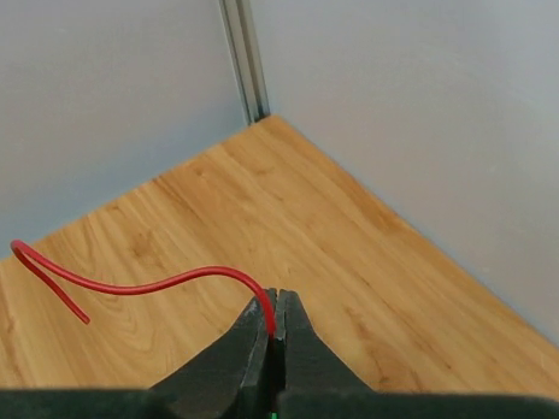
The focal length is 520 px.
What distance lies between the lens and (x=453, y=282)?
0.555 m

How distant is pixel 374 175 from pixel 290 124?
0.620 feet

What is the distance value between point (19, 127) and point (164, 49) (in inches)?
7.99

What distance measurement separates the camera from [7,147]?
25.53 inches

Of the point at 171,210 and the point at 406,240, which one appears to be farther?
the point at 171,210

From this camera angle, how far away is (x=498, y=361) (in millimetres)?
488

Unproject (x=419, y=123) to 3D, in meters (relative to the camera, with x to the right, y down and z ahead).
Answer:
(0.138, -0.084, 0.508)

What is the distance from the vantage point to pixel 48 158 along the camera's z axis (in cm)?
68.5

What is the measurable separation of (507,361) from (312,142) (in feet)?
1.284

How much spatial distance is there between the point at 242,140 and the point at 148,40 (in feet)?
0.607

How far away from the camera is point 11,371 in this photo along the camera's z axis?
1.836 feet

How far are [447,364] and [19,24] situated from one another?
576mm

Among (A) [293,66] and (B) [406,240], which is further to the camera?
(A) [293,66]

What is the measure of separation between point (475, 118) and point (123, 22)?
1.425 ft

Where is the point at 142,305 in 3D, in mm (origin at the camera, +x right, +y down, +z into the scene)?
(-156, 110, 594)

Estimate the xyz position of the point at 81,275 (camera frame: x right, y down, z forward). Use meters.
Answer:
(-0.241, 0.081, 0.637)

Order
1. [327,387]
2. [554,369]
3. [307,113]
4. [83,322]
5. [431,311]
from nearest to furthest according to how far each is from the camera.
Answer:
[327,387], [554,369], [431,311], [83,322], [307,113]

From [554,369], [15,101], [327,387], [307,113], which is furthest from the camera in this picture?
[307,113]

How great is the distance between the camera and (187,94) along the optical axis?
746mm

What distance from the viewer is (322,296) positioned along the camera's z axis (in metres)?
0.568

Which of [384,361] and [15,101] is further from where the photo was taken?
[15,101]

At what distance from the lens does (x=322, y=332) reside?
1.763ft

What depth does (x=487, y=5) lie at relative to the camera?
375 mm
